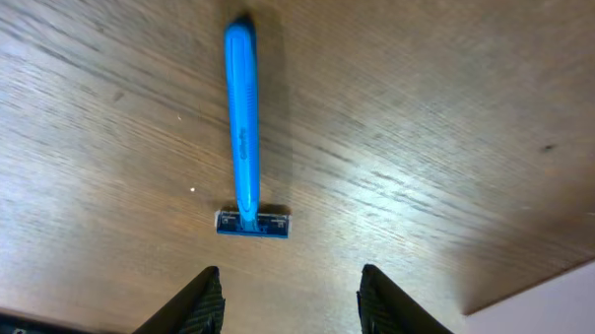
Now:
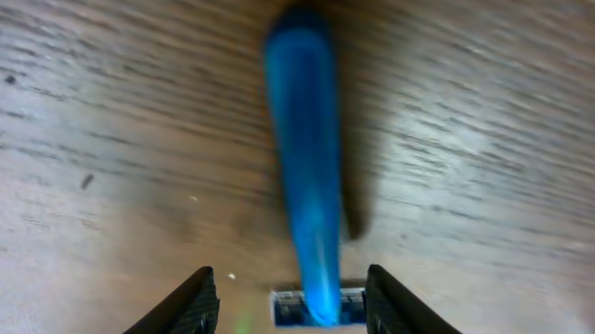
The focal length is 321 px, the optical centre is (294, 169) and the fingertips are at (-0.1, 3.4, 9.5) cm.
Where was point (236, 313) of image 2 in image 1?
[191, 221]
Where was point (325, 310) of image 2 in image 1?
[250, 215]
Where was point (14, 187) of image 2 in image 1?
[72, 93]
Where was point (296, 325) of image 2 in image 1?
[231, 232]
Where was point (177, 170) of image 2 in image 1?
[174, 97]
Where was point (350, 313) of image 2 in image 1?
[268, 227]
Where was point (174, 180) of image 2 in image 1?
[171, 104]
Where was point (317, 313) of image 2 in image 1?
[243, 219]
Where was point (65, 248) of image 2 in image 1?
[86, 148]
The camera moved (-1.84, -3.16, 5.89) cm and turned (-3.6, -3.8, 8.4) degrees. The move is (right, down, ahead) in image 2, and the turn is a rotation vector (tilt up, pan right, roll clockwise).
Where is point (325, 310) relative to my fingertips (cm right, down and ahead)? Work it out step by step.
Same point in image 1: (250, 215)
Lens distortion: small
Corrected for the turn = (250, 215) rotated by (3.6, 3.8, -8.4) degrees = (277, 199)
Shift in y = 199 - 310 = -111 px
Pixels from centre = 199 - 169 = 30 px
Depth = (focal length * move down - pixels from centre * move ahead) / shift = (321 * (-3.16) - 30 * 5.89) / (-111) = (-1014.36 - 176.7) / (-111) = -1191.06 / (-111) = 10.7 cm
Right of the camera = (x - centre x) * depth / focal length = (325 - 294) * 10.7 / 321 = 1.0 cm
Down from the camera = (y - centre y) * depth / focal length = (310 - 169) * 10.7 / 321 = 4.7 cm
Offset = (right, down, depth) - fingertips = (1.0, 4.7, 10.7) - (-0.1, 3.4, 9.5) = (1.1, 1.3, 1.2) cm
Is that point where the fingertips would close? maybe
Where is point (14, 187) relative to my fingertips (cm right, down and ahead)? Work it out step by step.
Same point in image 1: (72, 93)
Lens distortion: small
Corrected for the turn = (72, 93) rotated by (3.6, 3.8, -8.4) degrees = (90, 106)
Shift in y = 106 - 187 = -81 px
Pixels from centre = 106 - 169 = -63 px
Depth = (focal length * move down - pixels from centre * move ahead) / shift = (321 * (-3.16) - (-63) * 5.89) / (-81) = (-1014.36 - (-371.07)) / (-81) = -643.29 / (-81) = 7.9 cm
Right of the camera = (x - centre x) * depth / focal length = (14 - 294) * 7.9 / 321 = -6.9 cm
Down from the camera = (y - centre y) * depth / focal length = (187 - 169) * 7.9 / 321 = 0.4 cm
Offset = (right, down, depth) - fingertips = (-6.9, 0.4, 7.9) - (-0.1, 3.4, 9.5) = (-6.8, -3.0, -1.6) cm
Is that point where the fingertips would close? no
